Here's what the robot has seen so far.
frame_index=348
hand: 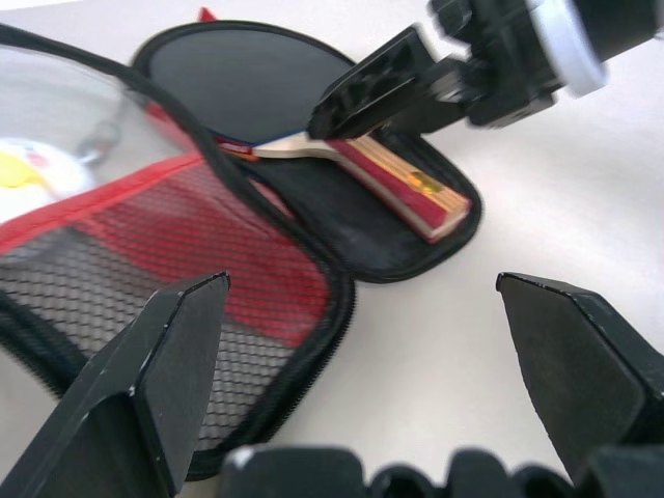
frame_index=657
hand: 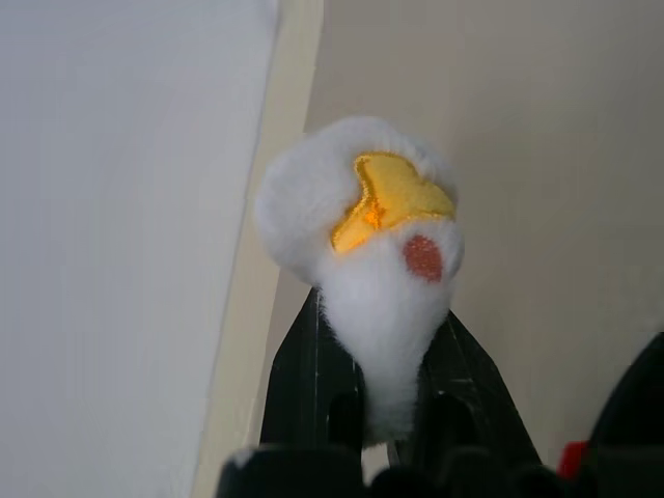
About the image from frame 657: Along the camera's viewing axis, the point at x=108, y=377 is 18.9 in out.
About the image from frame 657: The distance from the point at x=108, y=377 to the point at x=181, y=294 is 5.0 in.
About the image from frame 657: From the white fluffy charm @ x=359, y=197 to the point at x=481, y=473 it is 1.8 in.
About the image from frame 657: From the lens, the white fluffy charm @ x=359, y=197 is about 2.8 in away.
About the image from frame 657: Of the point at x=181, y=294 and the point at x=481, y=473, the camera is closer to the point at x=481, y=473.
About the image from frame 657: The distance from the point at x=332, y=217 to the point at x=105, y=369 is 20.0 in.
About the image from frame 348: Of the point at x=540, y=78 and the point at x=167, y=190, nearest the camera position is the point at x=540, y=78.
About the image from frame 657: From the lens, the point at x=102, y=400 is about 18.9 in away.
